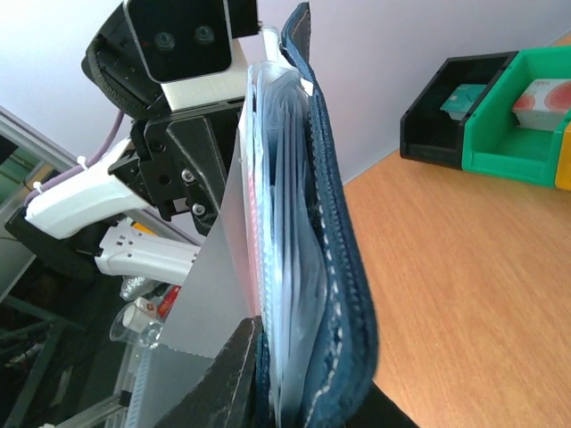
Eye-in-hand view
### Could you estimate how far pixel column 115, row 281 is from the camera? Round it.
351 cm

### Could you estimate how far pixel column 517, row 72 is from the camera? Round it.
49 cm

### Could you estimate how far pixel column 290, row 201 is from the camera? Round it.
7 cm

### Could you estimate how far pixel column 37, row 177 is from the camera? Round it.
80 cm

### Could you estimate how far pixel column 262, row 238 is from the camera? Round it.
7 cm

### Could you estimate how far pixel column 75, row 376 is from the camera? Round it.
288 cm

